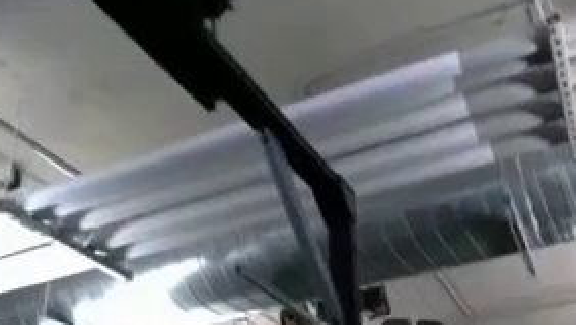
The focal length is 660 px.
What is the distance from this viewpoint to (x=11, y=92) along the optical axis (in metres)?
2.244

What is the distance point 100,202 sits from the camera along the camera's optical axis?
2.585 metres

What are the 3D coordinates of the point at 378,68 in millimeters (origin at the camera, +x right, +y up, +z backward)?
(285, 289, -2066)

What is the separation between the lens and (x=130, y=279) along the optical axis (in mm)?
2887

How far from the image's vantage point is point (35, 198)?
2.609 m

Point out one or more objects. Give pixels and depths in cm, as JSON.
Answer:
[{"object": "ceiling", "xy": [469, 307], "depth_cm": 349.5}]

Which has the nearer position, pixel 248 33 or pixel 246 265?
pixel 248 33

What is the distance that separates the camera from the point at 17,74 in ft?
7.140

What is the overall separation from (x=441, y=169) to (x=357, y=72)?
1.481 ft

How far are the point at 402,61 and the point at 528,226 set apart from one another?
87.0 centimetres

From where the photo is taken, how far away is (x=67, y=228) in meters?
2.706

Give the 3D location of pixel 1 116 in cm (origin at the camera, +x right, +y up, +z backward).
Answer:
(-95.2, 14.4, -233.8)

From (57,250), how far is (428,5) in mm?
1790

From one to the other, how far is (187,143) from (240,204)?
1.011 feet

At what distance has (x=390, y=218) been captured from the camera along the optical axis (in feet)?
8.002

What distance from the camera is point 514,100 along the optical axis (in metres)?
2.020

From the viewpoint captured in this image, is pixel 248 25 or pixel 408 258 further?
pixel 408 258

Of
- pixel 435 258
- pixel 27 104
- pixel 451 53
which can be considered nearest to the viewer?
pixel 451 53
